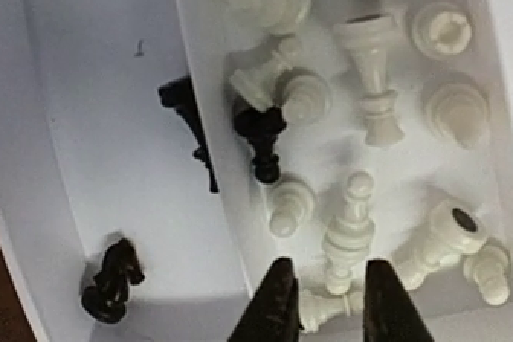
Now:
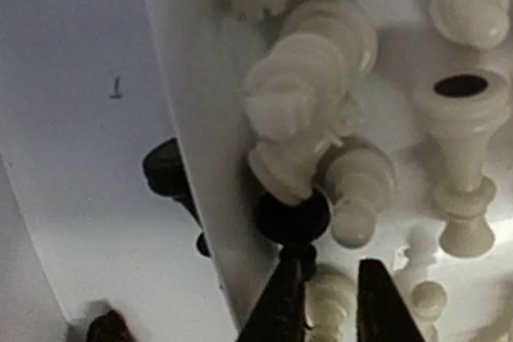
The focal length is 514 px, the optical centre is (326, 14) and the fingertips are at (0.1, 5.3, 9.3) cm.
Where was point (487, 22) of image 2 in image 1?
out of view
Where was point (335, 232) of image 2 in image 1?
[292, 143]
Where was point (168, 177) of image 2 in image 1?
[175, 90]
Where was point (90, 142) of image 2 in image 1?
[117, 93]
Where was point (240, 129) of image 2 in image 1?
[224, 62]
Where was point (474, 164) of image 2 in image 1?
[378, 70]
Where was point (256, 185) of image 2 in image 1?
[235, 101]
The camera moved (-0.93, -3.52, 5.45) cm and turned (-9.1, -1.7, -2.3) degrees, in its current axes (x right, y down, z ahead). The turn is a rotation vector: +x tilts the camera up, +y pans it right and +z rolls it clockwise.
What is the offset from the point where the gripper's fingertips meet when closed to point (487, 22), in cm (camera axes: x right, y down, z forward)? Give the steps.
Same point in image 1: out of view, so can't triangulate
Depth: about 9.1 cm
Right of the camera: about 3.0 cm
Down from the camera: about 0.1 cm
Offset = (right, down, depth) - fingertips = (3.0, 0.1, 9.1) - (0.1, 5.3, 9.3) = (2.9, -5.2, -0.2) cm
If I closed now, would that point be between the fingertips? no
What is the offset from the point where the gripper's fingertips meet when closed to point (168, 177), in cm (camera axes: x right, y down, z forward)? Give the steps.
Same point in image 1: (175, 90)
Lens distortion: large, but it mostly cancels out here
Without the rotation = (175, 90) rotated by (9.1, 1.7, 2.3) degrees = (192, 2)
Disparity in y = 2 - 177 = -175 px
Pixels from centre = 2 - 14 = -12 px
Depth = (focal length * move down - pixels from centre * move ahead) / disparity = (514 * (-3.52) - (-12) * 5.45) / (-175) = (-1809.28 - (-65.4)) / (-175) = -1743.88 / (-175) = 10.0 cm
Right of the camera: about -3.3 cm
Down from the camera: about 3.4 cm
Offset = (right, down, depth) - fingertips = (-3.3, 3.4, 10.0) - (0.1, 5.3, 9.3) = (-3.4, -1.9, 0.7) cm
If I closed now, would that point be between the fingertips? maybe
